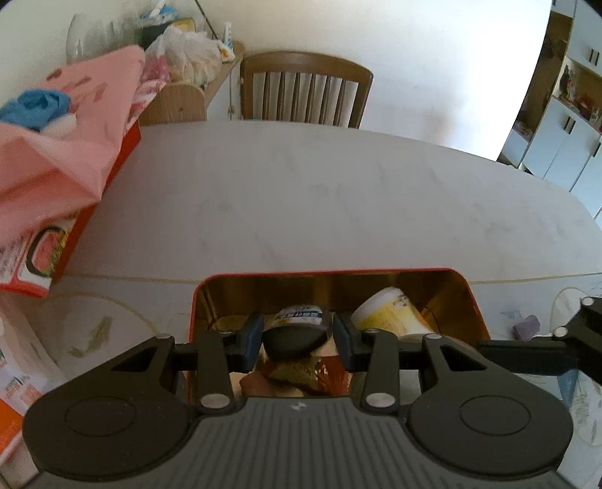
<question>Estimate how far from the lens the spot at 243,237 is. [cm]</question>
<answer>26.4 cm</answer>
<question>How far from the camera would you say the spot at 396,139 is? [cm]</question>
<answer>43.8 cm</answer>
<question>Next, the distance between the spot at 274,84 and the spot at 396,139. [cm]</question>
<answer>62.4 cm</answer>
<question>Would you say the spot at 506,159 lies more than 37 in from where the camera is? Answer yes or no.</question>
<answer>yes</answer>
